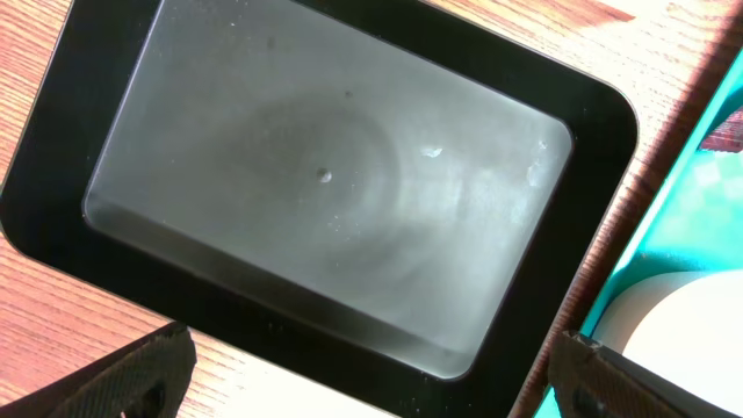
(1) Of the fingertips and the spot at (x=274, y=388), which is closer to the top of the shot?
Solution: The fingertips are closer to the top edge than the spot at (x=274, y=388).
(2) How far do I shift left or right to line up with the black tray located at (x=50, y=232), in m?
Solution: Roughly 0.173 m to the left.
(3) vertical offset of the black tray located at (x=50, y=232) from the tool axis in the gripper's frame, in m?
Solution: The gripper should go 0.027 m down.
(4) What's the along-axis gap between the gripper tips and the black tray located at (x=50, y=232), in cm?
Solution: About 10.4 cm, forward only.
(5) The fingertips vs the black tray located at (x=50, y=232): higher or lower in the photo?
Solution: In the photo, the fingertips appear lower than the black tray located at (x=50, y=232).
